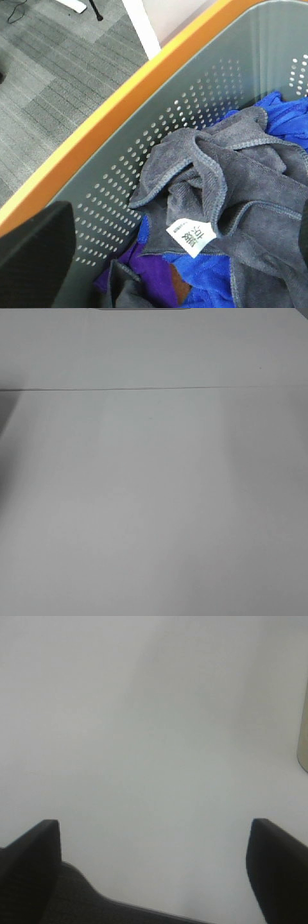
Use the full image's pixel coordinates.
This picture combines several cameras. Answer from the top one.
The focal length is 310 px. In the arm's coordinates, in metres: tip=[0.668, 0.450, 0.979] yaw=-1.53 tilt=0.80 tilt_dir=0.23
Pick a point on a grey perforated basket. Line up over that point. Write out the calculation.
Grey perforated basket: pixel (195, 102)
Spot straight below the gripper: (223, 258)
Error right in the picture ~ -0.018 m
Error up in the picture ~ 0.144 m
Picture right, in the arm's axes = (cos(yaw), sin(yaw)) = (cos(-1.53), sin(-1.53)) = (0.041, -0.999)
Picture up, in the arm's axes = (-sin(yaw), cos(yaw)) = (0.999, 0.041)
Move = error right * picture right + error up * picture up = -0.018 * (0.041, -0.999) + 0.144 * (0.999, 0.041) = (0.143, 0.024) m
Goal = tip + move = (0.668, 0.450) + (0.143, 0.024) = (0.811, 0.474) m
Distance to move = sqrt(0.143**2 + 0.024**2) = 0.145 m
Lined up already (within 0.02 m)? 0.145 >= 0.02, so no
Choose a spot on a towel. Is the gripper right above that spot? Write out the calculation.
Towel: pixel (240, 187)
Spot straight below the gripper: (223, 258)
Error right in the picture ~ 0.021 m
Error up in the picture ~ 0.049 m
Picture right, in the arm's axes = (cos(yaw), sin(yaw)) = (cos(-1.53), sin(-1.53)) = (0.041, -0.999)
Picture up, in the arm's axes = (-sin(yaw), cos(yaw)) = (0.999, 0.041)
Move = error right * picture right + error up * picture up = 0.021 * (0.041, -0.999) + 0.049 * (0.999, 0.041) = (0.050, -0.019) m
Goal = tip + move = (0.668, 0.450) + (0.050, -0.019) = (0.718, 0.431) m
Distance to move = sqrt(0.050**2 + (-0.019)**2) = 0.053 m
Lined up (within 0.02 m)? 0.053 >= 0.02, so no
